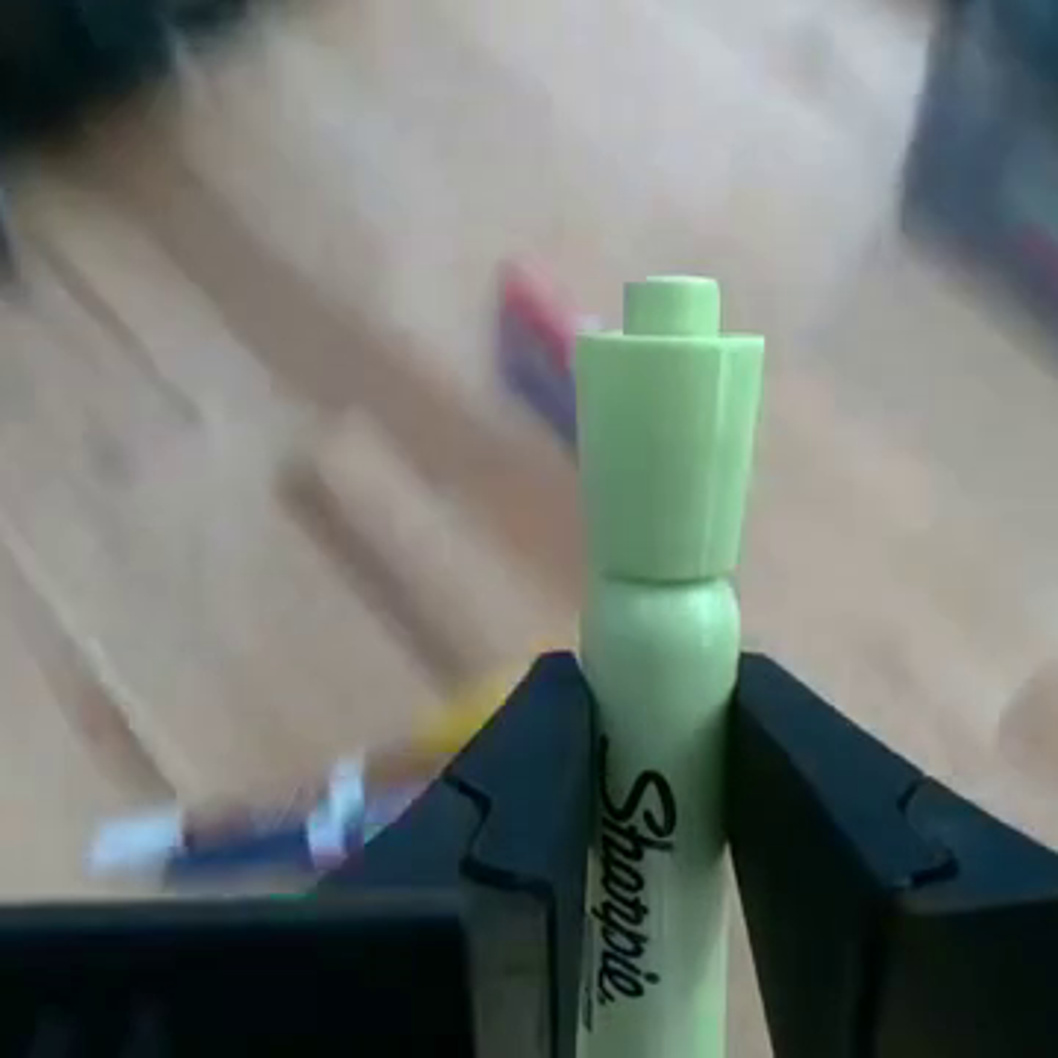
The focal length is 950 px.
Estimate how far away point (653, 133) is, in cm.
42.9
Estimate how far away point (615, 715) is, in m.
0.095
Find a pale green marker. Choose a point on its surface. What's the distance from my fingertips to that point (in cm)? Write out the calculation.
Where the fingertips would meet: pixel (664, 693), depth ~ 10.9 cm
Pale green marker: pixel (665, 371), depth ~ 8.8 cm
Ahead = object depth - fingertip depth = 8.8 - 10.9 = -2.1 cm
Right of the fingertips ~ -0.2 cm
Down from the fingertips ~ -3.3 cm
Distance = sqrt(ahead**2 + right**2 + down**2) = sqrt((-2.1)**2 + (-0.2)**2 + (-3.3)**2) = 3.9 cm
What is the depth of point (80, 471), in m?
0.365
